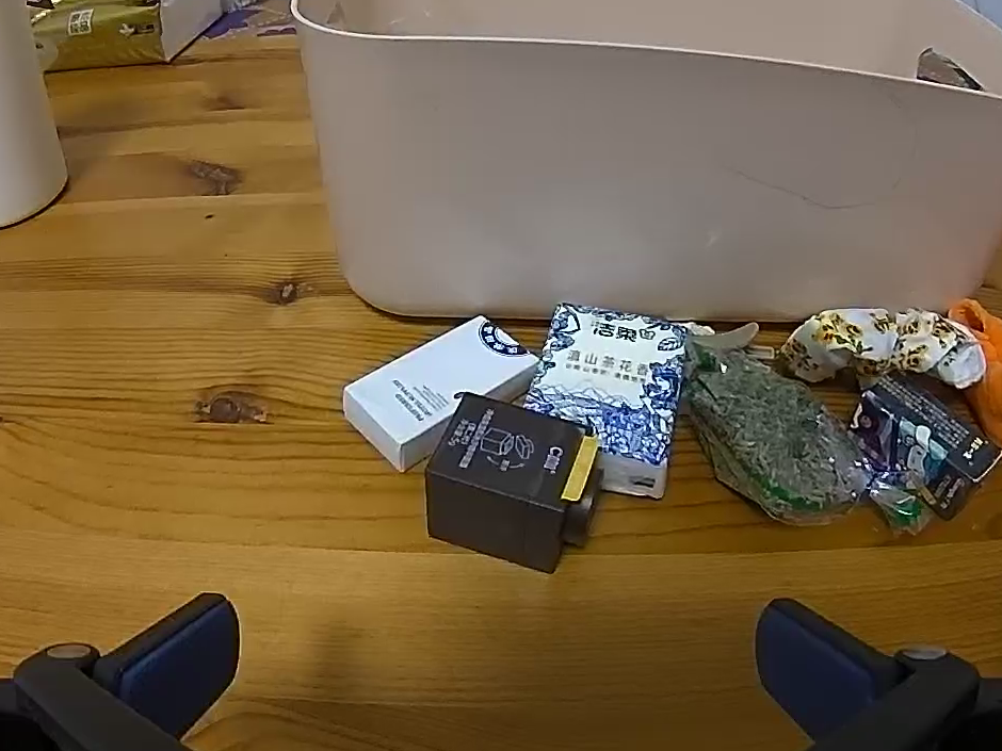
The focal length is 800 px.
The physical width of the small black box @ [514, 479] comes out to 45 millimetres.
The distance from the blue-patterned tissue pack @ [609, 374] to the gold packet @ [100, 9] is 452 millimetres.
Checking the gold packet @ [100, 9] against the blue-patterned tissue pack @ [609, 374], the one with less depth is the blue-patterned tissue pack.
